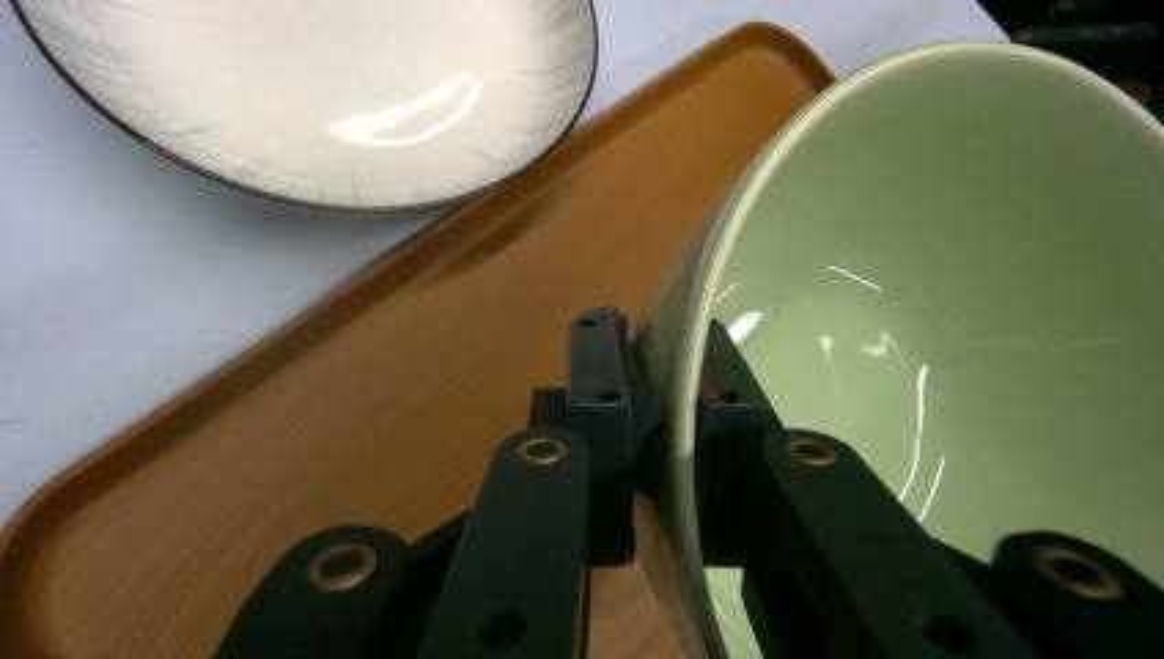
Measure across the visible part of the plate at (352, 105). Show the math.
Real size ≈ 14.5 cm
Opposite edges: (94, 105), (580, 105)
Size in the image = 580 - 94 = 486 px
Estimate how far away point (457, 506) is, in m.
0.190
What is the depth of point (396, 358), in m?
0.196
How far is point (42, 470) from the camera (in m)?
0.156
